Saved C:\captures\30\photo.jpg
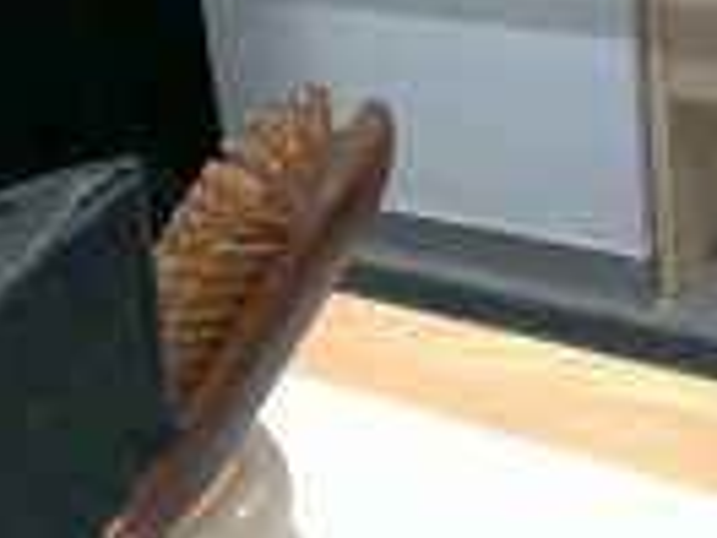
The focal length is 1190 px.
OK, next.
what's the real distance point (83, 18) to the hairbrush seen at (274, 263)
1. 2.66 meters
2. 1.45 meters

2.

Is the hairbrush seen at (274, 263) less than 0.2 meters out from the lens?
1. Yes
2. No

2.

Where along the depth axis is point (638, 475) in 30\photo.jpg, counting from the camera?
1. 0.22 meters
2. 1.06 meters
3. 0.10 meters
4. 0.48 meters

4.

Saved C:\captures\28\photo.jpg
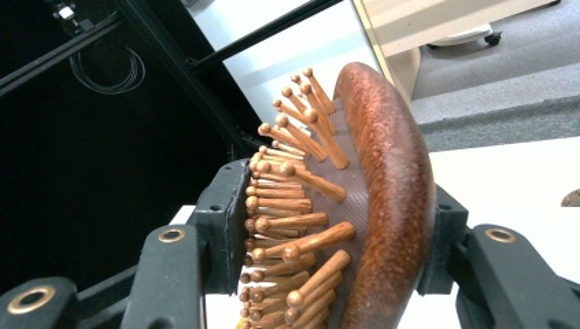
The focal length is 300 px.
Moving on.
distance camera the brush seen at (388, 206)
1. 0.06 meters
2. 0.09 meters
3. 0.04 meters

1.

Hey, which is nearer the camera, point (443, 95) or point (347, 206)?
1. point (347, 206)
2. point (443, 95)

1.

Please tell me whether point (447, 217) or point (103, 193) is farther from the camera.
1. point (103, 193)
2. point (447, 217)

1.

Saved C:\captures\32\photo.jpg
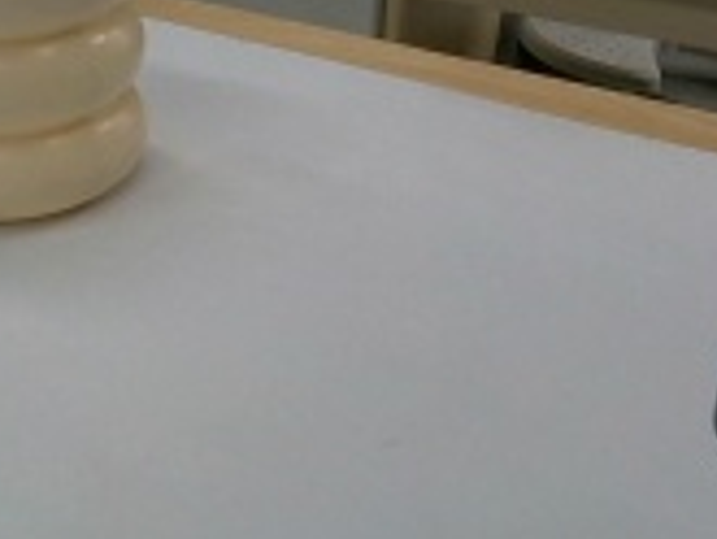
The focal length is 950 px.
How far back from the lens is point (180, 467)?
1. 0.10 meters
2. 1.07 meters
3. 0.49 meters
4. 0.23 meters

4.

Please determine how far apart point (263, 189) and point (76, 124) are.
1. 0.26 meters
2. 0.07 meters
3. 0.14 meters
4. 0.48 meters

2.

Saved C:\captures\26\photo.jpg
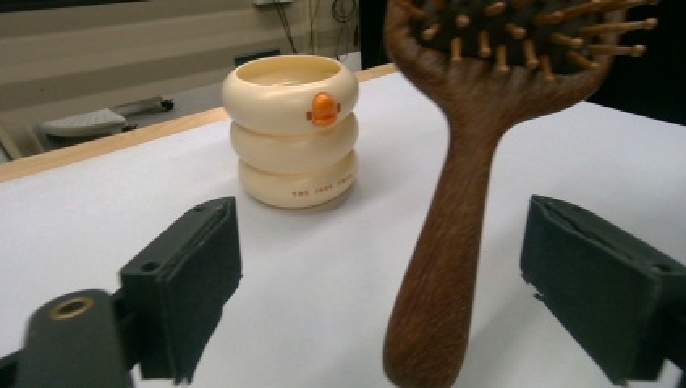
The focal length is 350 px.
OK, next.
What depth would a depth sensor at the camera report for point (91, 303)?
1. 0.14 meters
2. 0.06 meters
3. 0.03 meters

2.

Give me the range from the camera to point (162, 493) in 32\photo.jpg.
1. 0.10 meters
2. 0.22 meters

2.

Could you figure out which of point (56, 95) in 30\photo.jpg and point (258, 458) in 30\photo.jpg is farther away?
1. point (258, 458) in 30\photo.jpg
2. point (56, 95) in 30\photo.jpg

2.

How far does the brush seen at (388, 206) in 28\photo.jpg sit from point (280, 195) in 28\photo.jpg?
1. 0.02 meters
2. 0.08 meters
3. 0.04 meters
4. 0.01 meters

3.

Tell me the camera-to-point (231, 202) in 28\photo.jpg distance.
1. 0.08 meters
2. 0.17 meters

1.

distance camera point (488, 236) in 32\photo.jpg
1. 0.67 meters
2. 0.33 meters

2.

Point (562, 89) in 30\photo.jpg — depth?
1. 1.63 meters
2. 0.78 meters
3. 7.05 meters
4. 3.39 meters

1.

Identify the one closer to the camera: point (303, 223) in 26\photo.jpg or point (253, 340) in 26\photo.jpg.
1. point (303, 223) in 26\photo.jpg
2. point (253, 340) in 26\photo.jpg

2.

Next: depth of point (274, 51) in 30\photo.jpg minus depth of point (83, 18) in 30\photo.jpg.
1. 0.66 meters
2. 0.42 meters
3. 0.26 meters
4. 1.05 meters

3.

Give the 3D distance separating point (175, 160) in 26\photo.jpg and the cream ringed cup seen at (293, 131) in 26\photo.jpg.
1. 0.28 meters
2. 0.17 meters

2.

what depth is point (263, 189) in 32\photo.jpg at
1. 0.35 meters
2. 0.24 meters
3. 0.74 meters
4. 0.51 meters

1.

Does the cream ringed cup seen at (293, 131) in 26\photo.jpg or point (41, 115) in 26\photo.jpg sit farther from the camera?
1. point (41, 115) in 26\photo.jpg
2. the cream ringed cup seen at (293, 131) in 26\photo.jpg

1.

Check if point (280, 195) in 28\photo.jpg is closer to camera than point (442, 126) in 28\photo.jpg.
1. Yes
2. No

1.

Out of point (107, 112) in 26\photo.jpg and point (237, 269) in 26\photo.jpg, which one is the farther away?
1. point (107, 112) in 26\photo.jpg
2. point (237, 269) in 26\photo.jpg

1.

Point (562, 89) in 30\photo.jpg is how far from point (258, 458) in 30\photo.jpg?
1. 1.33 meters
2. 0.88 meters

1.

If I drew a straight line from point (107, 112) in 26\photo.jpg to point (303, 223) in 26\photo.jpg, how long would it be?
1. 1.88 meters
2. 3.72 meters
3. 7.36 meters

1.

